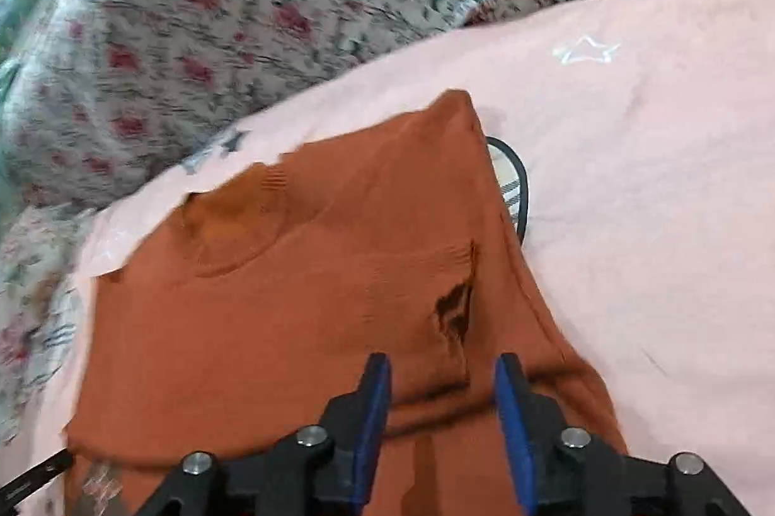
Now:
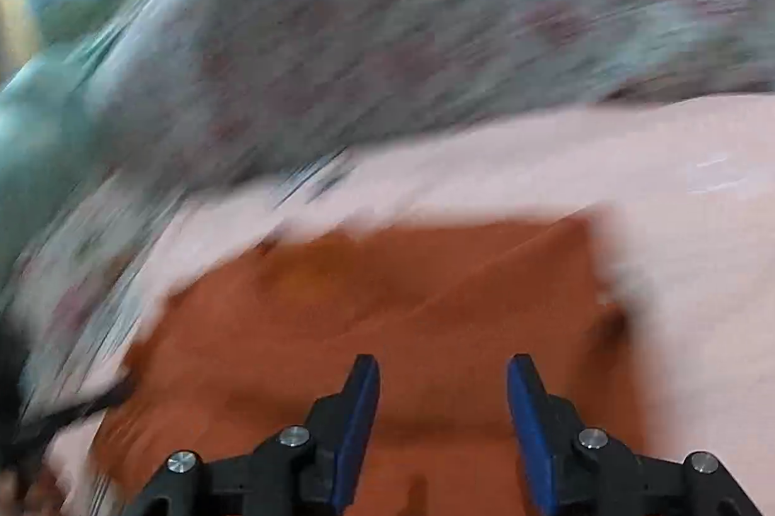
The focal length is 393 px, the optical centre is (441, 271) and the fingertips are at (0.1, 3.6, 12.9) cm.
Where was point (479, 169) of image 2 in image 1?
[366, 95]
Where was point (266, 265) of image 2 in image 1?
[192, 209]
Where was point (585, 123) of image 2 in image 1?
[454, 42]
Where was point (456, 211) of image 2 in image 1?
[351, 127]
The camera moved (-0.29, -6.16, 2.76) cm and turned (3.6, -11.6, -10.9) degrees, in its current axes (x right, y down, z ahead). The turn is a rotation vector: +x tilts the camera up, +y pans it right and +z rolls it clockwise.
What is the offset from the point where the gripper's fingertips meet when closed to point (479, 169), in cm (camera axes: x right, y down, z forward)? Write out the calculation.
In image 1: (366, 95)
Lens distortion: too large to triangulate
Depth ≈ 31.9 cm
Right of the camera ≈ 3.2 cm
Down from the camera ≈ -8.5 cm
Offset = (right, down, depth) - fingertips = (3.2, -8.5, 31.9) - (0.1, 3.6, 12.9) = (3.1, -12.1, 19.0) cm
Would closing now pinch that exact spot? no
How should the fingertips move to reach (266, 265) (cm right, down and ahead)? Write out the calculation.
In image 1: (192, 209)
Lens distortion: too large to triangulate
Depth ≈ 33.0 cm
Right of the camera ≈ -15.8 cm
Down from the camera ≈ -0.6 cm
Offset = (right, down, depth) - fingertips = (-15.8, -0.6, 33.0) - (0.1, 3.6, 12.9) = (-15.9, -4.2, 20.1) cm
Would closing now pinch that exact spot? no
